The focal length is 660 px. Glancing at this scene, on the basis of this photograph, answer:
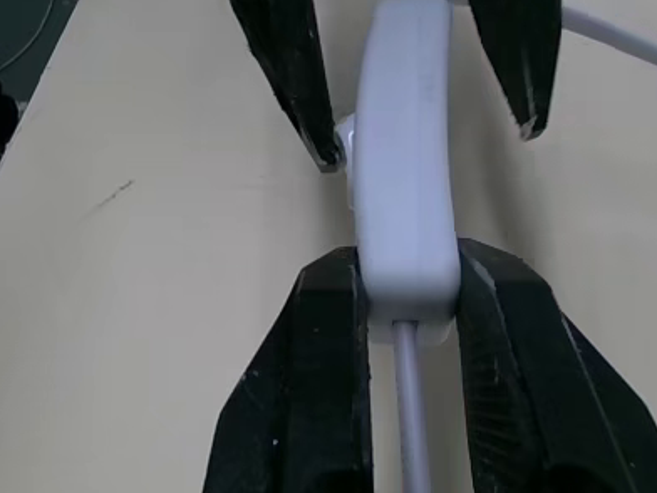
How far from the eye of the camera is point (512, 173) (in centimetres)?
20.7

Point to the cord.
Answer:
(414, 475)

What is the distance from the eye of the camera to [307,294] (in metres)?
0.080

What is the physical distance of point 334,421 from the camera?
0.212ft

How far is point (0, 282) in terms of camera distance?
0.195 metres

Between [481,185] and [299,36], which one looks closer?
[299,36]

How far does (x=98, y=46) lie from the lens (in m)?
0.246

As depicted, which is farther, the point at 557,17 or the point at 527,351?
the point at 557,17

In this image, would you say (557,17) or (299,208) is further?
(299,208)

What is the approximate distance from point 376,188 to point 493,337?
1.13 inches

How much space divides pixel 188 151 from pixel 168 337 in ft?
0.215

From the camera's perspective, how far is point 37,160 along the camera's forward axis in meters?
0.219

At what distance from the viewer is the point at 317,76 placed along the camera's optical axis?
118mm

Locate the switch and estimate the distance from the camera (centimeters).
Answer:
(404,163), 9.4 centimeters

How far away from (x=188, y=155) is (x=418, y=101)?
0.430 ft

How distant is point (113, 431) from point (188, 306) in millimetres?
38

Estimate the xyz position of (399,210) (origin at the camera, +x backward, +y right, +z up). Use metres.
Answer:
(-0.090, 0.010, 0.005)

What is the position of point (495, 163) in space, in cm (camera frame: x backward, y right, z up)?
(-21.0, 5.3, 2.7)

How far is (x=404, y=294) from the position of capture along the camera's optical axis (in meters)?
0.085
